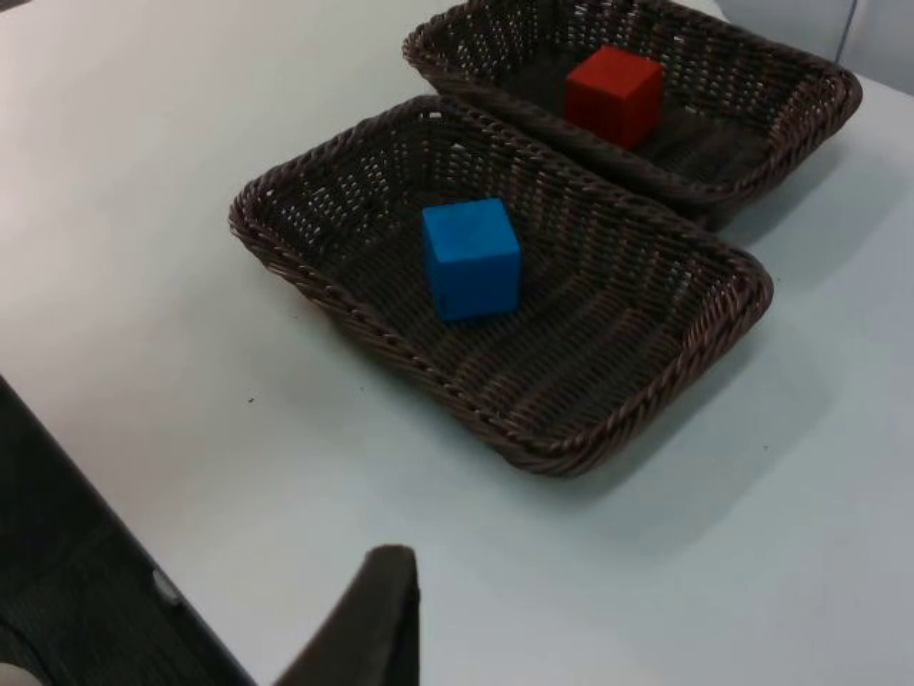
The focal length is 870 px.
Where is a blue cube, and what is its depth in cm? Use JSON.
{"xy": [471, 256], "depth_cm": 49.5}
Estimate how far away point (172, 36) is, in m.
0.797
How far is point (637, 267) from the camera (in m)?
0.530
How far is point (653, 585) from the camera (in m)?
0.428
